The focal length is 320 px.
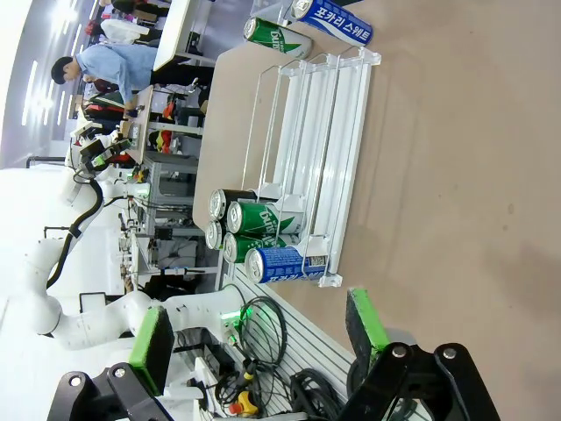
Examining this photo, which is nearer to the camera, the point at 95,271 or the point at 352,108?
the point at 352,108

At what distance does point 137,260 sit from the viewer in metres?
2.36

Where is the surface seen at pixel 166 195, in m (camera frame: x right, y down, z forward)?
(-0.979, -0.193, 2.626)

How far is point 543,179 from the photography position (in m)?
0.26

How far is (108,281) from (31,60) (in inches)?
163.13

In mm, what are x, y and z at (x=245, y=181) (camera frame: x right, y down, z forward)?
(-86, -90, 782)

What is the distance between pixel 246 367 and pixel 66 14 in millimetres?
6532

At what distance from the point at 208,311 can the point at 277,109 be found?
68.1 cm

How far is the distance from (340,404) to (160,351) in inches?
28.30

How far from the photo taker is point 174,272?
3005 mm

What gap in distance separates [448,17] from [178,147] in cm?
380.2

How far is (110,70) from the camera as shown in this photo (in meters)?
2.03

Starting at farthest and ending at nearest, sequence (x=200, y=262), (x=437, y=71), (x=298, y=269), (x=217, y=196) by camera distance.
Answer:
(x=200, y=262)
(x=217, y=196)
(x=298, y=269)
(x=437, y=71)

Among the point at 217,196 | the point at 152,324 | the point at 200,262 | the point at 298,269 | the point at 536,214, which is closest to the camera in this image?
the point at 152,324

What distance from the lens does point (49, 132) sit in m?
4.75

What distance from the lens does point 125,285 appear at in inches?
91.95

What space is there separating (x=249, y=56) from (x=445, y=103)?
61.3 centimetres

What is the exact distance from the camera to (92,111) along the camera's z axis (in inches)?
133.33

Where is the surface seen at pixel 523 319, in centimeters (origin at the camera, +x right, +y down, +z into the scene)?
(27.2, 11.4, 26.9)

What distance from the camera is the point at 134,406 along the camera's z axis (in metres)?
0.08

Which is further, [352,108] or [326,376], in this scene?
[326,376]

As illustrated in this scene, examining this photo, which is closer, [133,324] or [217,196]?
[217,196]

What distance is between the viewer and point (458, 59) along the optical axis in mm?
337
